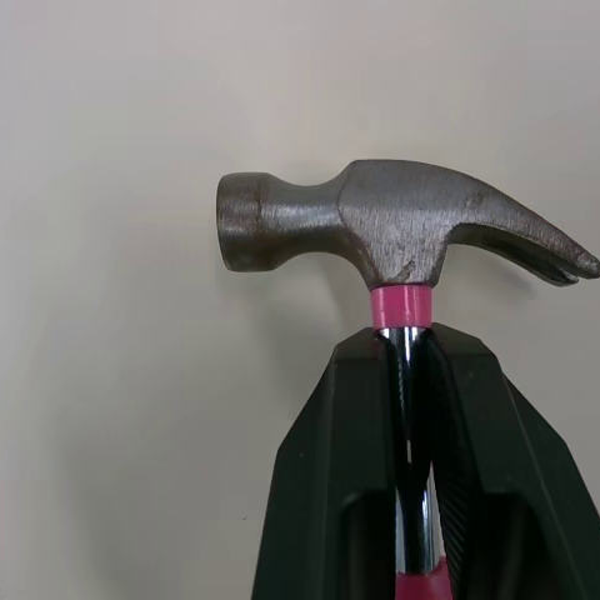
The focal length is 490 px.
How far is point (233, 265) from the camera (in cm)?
9.9
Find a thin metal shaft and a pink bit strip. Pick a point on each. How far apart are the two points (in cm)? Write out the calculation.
Thin metal shaft: at (419, 546), depth ≈ 8.5 cm
Pink bit strip: at (396, 305), depth ≈ 9.2 cm
Offset across the image ≈ 4.2 cm
Depth offset = 9.2 - 8.5 = 0.7 cm
Straight-line distance = sqrt(offset across the image^2 + depth offset^2) = sqrt(4.2^2 + 0.7^2) = 4.3 cm
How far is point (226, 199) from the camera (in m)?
0.093
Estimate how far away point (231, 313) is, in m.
0.127
